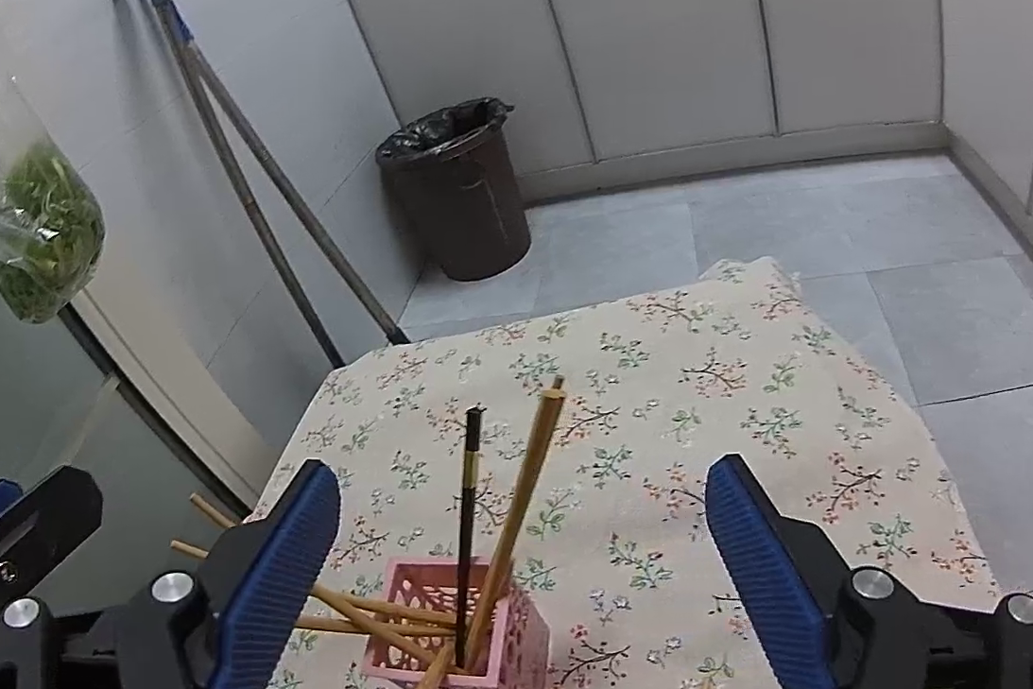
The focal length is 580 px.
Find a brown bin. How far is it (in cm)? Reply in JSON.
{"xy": [461, 184], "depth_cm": 105.7}
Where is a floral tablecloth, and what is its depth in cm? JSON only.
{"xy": [724, 394], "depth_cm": 45.7}
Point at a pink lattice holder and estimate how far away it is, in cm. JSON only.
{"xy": [461, 640], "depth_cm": 28.9}
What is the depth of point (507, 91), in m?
1.174
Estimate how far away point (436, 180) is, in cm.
104.6
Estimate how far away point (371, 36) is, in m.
1.123
